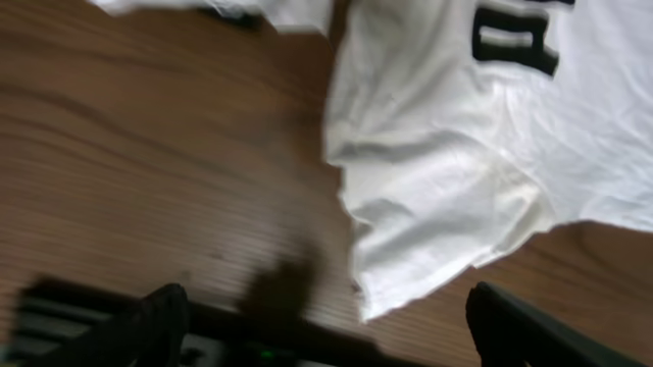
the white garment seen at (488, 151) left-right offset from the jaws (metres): 0.140 right
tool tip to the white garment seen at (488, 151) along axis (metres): 0.202
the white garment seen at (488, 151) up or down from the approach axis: down
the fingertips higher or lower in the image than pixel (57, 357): higher
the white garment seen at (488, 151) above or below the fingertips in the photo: above
